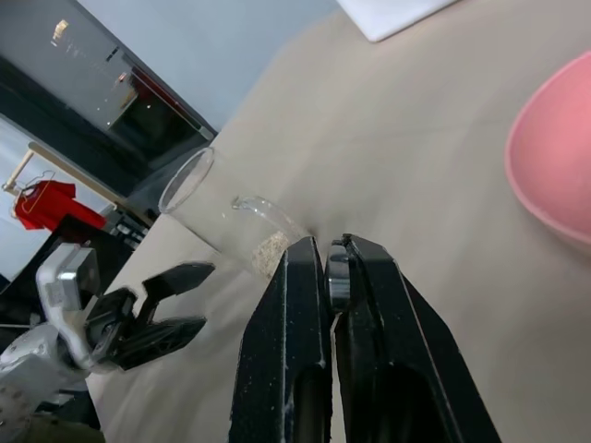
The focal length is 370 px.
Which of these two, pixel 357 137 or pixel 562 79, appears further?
pixel 357 137

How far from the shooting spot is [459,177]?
25.4cm

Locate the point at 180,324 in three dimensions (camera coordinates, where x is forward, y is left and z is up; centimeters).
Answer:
(28.1, 8.6, -8.1)

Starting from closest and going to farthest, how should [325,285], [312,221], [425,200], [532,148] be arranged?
[325,285] < [532,148] < [425,200] < [312,221]

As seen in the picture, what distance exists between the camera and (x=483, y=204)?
8.97 inches

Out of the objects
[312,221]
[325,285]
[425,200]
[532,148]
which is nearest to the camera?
[325,285]

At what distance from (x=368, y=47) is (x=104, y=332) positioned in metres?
0.463

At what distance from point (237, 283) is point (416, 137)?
0.213 m

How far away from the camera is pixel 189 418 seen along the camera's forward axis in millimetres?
295

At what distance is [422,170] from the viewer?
28.3cm

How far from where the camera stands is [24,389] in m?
0.291

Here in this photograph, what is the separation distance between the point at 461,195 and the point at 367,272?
0.198m

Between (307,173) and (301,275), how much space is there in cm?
33.4

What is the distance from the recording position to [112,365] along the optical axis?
28.8 cm

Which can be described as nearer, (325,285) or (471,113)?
(325,285)

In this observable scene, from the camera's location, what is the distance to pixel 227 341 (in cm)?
31.8

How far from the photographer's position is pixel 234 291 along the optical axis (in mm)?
355

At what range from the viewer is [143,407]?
1.155 feet

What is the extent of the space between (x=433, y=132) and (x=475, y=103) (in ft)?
0.121

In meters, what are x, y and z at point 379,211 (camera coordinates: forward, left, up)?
(0.287, -0.069, 0.006)

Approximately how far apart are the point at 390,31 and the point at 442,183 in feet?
0.934

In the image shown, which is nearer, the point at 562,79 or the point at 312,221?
the point at 562,79

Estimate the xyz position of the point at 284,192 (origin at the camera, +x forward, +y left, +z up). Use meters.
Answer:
(0.412, 0.008, 0.031)
